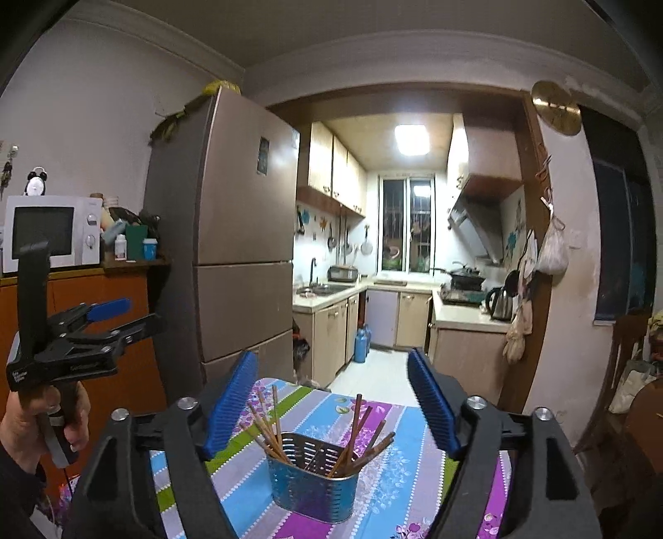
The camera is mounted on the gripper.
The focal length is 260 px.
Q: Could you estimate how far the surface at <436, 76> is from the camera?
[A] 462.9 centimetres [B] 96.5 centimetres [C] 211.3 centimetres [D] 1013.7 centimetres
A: [B] 96.5 centimetres
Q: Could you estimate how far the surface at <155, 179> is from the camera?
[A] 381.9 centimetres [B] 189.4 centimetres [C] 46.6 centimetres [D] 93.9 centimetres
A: [D] 93.9 centimetres
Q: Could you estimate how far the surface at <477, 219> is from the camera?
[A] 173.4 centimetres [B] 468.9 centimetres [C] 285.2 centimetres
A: [A] 173.4 centimetres
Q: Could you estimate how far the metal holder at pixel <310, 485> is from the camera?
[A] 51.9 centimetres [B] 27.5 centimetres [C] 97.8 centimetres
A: [B] 27.5 centimetres
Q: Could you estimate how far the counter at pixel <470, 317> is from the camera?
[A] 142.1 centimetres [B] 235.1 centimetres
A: [A] 142.1 centimetres
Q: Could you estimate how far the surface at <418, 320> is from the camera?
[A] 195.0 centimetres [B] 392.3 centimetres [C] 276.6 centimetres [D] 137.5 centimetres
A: [C] 276.6 centimetres
